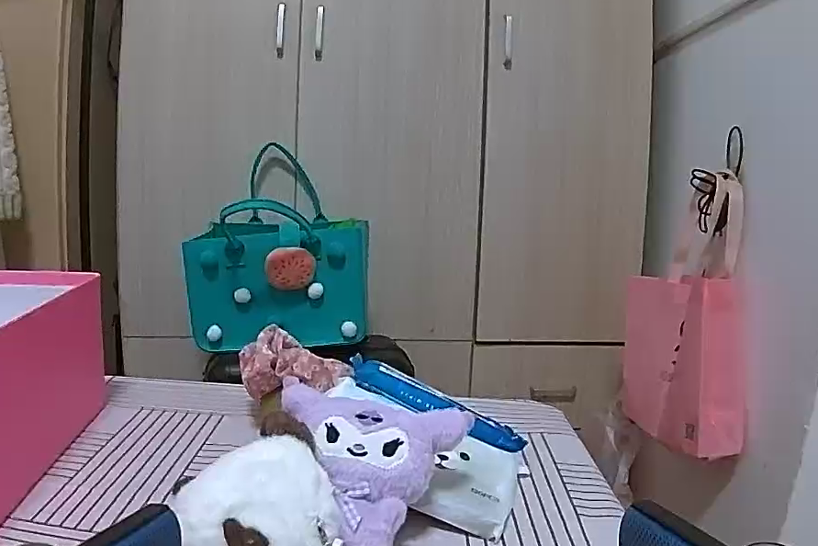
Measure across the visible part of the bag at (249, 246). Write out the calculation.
Actual size ≈ 31.0 cm
Opposite edges: (181, 250), (367, 240)
Size in pixels = √((367 - 181)² + (250 - 240)²) = 186 px
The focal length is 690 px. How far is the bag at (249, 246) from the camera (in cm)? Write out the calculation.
Depth = focal length × actual size / size in pixels = 690 × 31.0 / 186 = 115.0 cm
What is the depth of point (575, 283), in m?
1.349
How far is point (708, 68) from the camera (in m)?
1.058
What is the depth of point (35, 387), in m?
0.391
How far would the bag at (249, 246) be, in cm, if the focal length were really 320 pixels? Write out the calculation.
Depth = focal length × actual size / size in pixels = 320 × 31.0 / 186 = 53.3 cm
